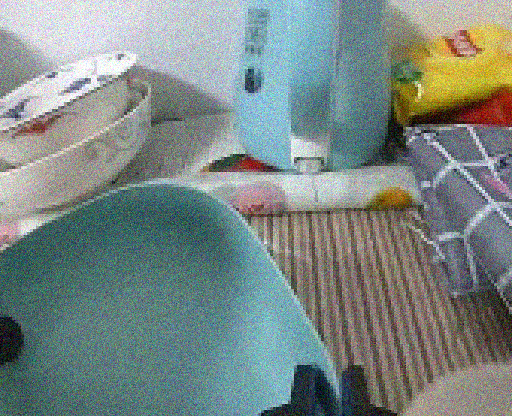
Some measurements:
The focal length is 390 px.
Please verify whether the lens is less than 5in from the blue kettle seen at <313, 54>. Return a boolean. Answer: false
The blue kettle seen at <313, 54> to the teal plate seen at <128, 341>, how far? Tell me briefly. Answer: About 7.4in apart.
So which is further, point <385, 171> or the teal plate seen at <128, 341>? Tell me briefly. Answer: Point <385, 171> is the farther one.
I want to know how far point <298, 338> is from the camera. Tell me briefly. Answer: Roughly 4.7in.
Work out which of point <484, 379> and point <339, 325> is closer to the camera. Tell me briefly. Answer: Going with point <484, 379>.
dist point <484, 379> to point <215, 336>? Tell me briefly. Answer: Approximately 4.9in.
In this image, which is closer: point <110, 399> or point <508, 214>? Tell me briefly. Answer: That's point <110, 399>.
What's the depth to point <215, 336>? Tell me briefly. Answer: Around 5.9in.
